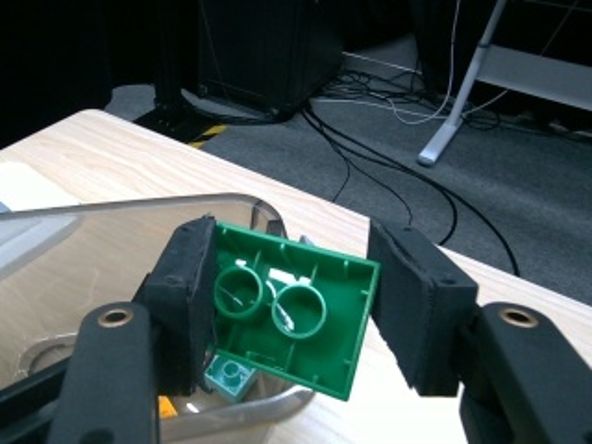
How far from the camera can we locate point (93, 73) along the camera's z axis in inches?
52.74

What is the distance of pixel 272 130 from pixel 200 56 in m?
0.48

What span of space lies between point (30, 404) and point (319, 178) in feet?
5.14

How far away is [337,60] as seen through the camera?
7.230 feet

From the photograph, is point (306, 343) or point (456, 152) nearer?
point (306, 343)

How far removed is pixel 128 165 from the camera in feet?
1.69

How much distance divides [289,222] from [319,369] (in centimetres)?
38.1

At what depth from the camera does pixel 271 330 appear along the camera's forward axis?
0.302 ft

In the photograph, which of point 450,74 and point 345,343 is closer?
point 345,343

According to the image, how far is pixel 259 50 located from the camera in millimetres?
1717

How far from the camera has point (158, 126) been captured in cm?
170.4

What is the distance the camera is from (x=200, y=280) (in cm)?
7.5

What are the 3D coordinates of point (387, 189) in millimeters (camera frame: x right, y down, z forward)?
(350, -126, 1599)

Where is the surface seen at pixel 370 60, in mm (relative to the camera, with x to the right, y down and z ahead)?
(413, -904, 2286)

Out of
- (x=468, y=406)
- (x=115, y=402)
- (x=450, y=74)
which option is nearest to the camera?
(x=115, y=402)

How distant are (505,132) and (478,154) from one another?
0.30 metres

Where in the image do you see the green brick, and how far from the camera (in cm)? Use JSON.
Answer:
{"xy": [289, 309], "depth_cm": 9.3}

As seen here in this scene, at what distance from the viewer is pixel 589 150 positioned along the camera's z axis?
1.98 meters
